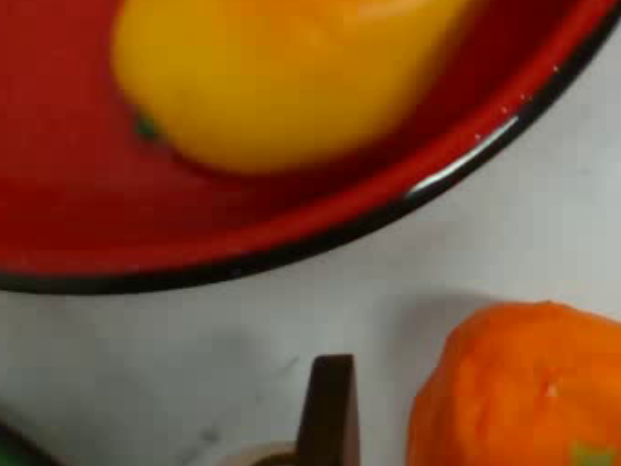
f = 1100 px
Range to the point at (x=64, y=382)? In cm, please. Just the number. 25.7
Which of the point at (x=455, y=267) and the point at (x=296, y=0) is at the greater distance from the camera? point at (x=455, y=267)
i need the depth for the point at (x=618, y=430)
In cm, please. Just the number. 18.9
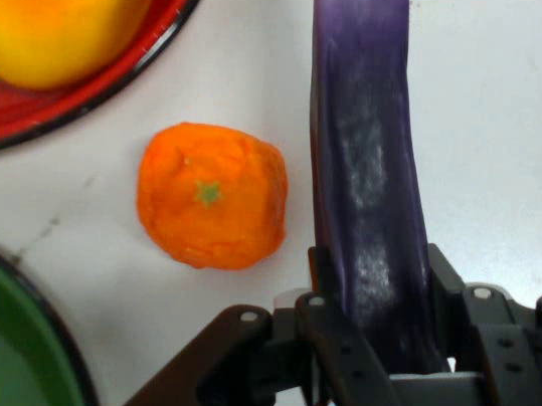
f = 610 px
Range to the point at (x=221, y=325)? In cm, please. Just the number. 14.2
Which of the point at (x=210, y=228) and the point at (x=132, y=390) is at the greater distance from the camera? point at (x=132, y=390)
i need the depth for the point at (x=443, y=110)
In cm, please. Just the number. 28.3
